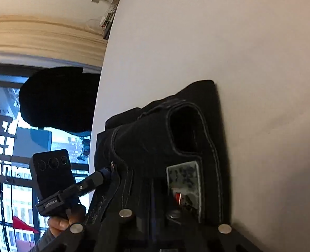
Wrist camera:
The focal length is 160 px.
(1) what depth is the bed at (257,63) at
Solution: roughly 77 millimetres
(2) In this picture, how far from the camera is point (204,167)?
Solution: roughly 94 millimetres
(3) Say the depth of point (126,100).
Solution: roughly 252 millimetres
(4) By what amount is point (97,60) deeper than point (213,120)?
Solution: roughly 1460 millimetres
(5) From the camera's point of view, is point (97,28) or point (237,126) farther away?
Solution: point (97,28)
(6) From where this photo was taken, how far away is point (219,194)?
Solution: roughly 81 millimetres
